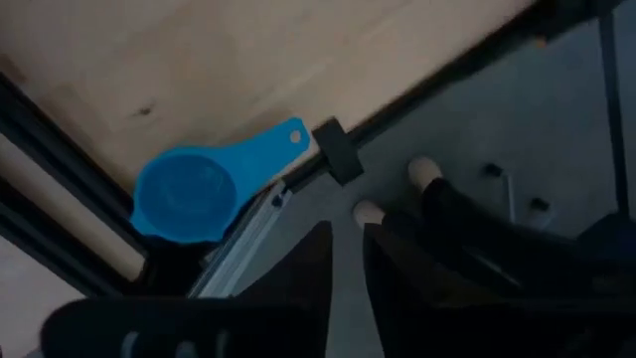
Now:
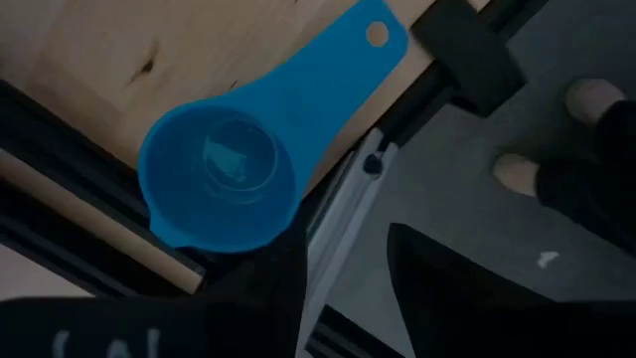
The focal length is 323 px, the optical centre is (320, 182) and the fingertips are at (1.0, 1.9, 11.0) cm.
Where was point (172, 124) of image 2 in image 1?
[173, 159]
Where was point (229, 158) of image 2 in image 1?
[193, 185]
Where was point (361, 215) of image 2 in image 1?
[266, 230]
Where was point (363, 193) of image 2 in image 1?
[269, 217]
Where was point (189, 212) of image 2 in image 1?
[158, 213]
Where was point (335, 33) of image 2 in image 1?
[275, 132]
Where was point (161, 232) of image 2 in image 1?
[139, 223]
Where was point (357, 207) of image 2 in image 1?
[265, 225]
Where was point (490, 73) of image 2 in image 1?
[347, 164]
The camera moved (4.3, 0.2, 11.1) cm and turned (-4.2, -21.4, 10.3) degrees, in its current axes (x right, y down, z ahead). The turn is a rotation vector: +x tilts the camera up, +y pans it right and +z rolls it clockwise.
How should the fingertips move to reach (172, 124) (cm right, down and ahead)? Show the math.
Match in image 1: (173, 159)
Lens distortion: small
With the camera's turn undone = (173, 159) rotated by (4.2, 21.4, -10.3) degrees = (298, 152)
Parallax in x = 298 - 172 = 126 px
Pixels from centre = 298 - 320 = -22 px
Depth = (focal length · move right - pixels from centre · move ahead) / parallax = (323 · 4.3 - (-22) · 11.1) / 126 = (1388.9 - (-244.2)) / 126 = 1633.1 / 126 = 13.0 cm
Right of the camera = (x - centre x) · depth / focal length = (172 - 320) · 13.0 / 323 = -6.0 cm
Down from the camera = (y - centre y) · depth / focal length = (124 - 182) · 13.0 / 323 = -2.3 cm
Offset = (right, down, depth) - fingertips = (-6.0, -2.3, 13.0) - (1.0, 1.9, 11.0) = (-7.0, -4.2, 2.0) cm
If I closed now, would that point be between the fingertips? no
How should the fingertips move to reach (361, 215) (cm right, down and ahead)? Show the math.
Match in image 1: (266, 230)
Lens distortion: small
With the camera's turn undone = (266, 230) rotated by (4.2, 21.4, -10.3) degrees = (395, 204)
Parallax in x = 395 - 361 = 34 px
Pixels from centre = 395 - 320 = 75 px
Depth = (focal length · move right - pixels from centre · move ahead) / parallax = (323 · 4.3 - 75 · 11.1) / 34 = (1388.9 - 832.5) / 34 = 556.4 / 34 = 16.4 cm
Right of the camera = (x - centre x) · depth / focal length = (361 - 320) · 16.4 / 323 = 2.1 cm
Down from the camera = (y - centre y) · depth / focal length = (215 - 182) · 16.4 / 323 = 1.7 cm
Offset = (right, down, depth) - fingertips = (2.1, 1.7, 16.4) - (1.0, 1.9, 11.0) = (1.1, -0.2, 5.4) cm
If I closed now, would that point be between the fingertips? no
